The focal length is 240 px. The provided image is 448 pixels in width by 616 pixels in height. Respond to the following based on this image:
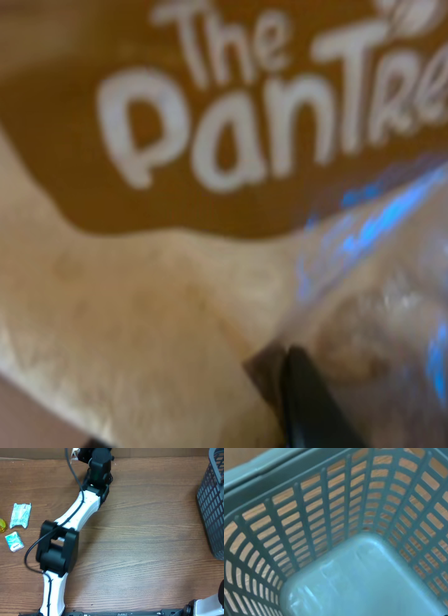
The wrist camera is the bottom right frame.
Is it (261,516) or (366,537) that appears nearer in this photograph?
(261,516)

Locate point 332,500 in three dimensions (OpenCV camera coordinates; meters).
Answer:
(-0.006, -0.043, 0.319)

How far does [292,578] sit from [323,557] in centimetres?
6.7

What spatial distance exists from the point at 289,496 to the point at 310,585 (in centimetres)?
20.7

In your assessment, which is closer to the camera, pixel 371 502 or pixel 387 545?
pixel 371 502

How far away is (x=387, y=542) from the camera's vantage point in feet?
1.466

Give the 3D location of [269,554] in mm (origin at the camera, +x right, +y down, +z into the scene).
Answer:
(-92, 31, 320)

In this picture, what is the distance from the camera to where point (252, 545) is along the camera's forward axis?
0.300m

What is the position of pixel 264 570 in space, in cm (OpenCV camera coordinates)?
(-10.2, 5.5, 32.9)

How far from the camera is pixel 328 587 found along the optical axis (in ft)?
1.378

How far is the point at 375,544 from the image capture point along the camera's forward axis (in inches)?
17.94

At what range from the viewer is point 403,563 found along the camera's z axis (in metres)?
0.435

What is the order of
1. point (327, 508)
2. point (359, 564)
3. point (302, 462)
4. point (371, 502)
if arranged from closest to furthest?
point (302, 462) → point (327, 508) → point (371, 502) → point (359, 564)

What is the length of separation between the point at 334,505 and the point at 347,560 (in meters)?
0.134

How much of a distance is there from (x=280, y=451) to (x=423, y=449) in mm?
160

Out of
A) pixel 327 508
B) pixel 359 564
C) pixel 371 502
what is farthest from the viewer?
pixel 359 564

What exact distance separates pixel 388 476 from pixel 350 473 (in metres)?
0.060

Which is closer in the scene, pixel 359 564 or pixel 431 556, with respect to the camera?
pixel 431 556

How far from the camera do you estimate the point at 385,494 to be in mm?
364

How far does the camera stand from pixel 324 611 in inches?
15.85

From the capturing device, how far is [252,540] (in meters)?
0.273

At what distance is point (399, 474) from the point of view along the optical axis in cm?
32.7

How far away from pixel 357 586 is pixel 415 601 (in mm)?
102
